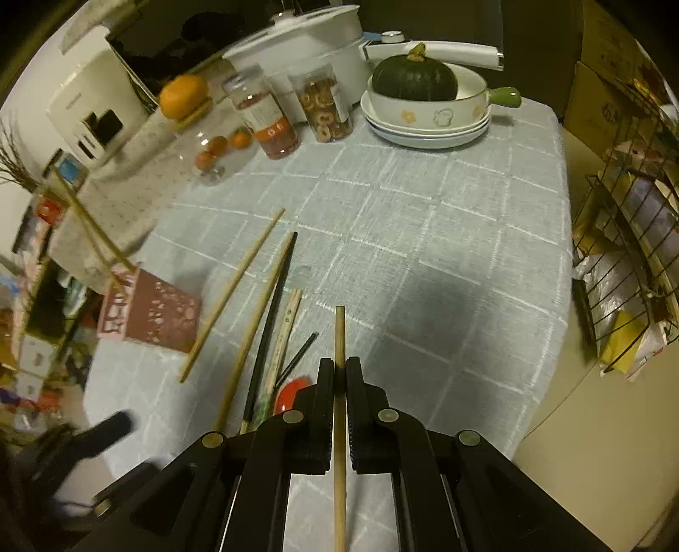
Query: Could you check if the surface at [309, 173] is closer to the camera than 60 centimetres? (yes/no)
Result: Yes.
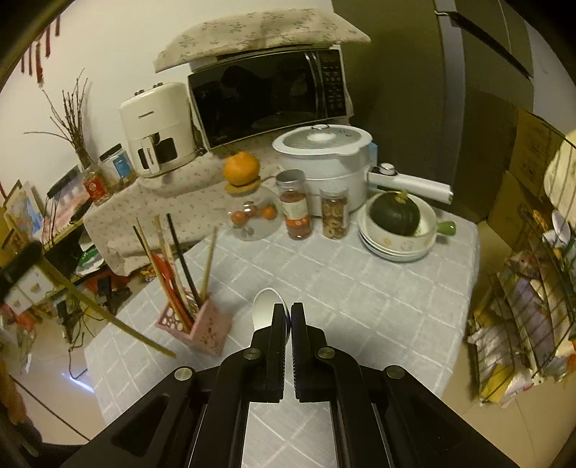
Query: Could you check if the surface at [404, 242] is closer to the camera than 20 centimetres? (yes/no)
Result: No.
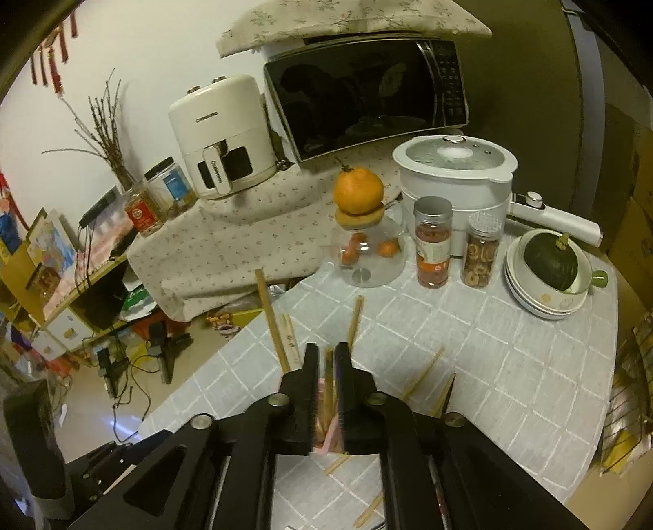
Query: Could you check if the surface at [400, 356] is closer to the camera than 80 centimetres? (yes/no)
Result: Yes.
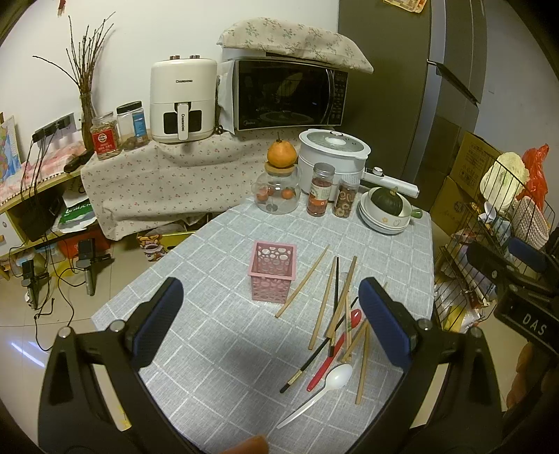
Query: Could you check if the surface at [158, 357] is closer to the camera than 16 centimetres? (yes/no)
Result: No.
